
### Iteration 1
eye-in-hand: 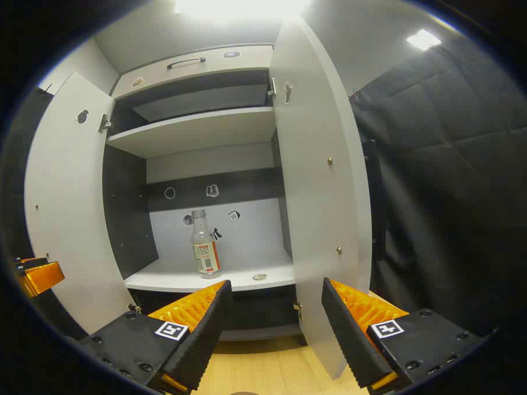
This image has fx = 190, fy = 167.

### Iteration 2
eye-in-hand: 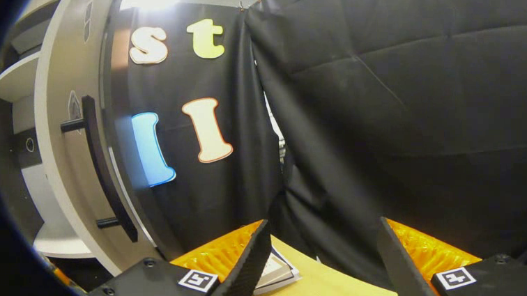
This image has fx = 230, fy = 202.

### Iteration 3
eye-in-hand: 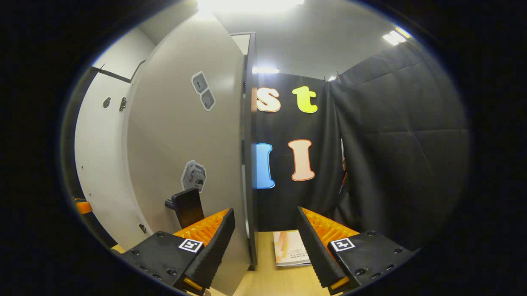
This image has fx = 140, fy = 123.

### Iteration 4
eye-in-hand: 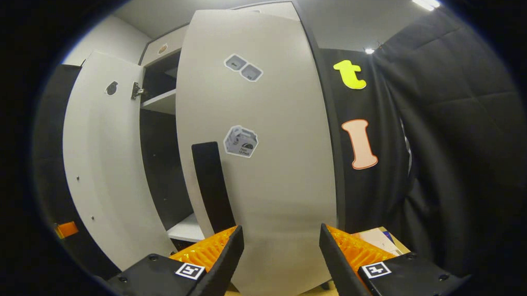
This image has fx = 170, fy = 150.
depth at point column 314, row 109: 28.3 cm
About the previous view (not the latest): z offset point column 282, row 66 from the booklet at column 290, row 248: 64.5 cm
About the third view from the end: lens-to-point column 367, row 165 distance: 70.5 cm
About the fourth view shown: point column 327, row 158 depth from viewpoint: 28.4 cm
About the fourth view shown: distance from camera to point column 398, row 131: 76.8 cm
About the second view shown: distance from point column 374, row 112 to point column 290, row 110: 42.0 cm
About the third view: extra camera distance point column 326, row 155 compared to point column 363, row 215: 36.4 cm
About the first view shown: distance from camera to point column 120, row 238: 41.4 cm
